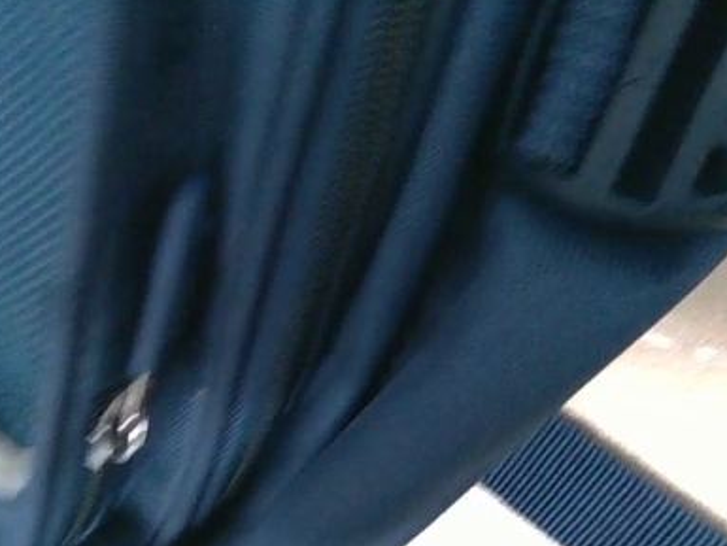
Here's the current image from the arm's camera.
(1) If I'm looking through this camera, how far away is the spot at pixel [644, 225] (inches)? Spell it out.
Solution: four inches
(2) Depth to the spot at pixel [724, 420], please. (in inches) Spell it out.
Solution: five inches
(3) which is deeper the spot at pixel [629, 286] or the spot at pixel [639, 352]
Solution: the spot at pixel [639, 352]
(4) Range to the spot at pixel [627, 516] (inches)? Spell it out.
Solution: six inches
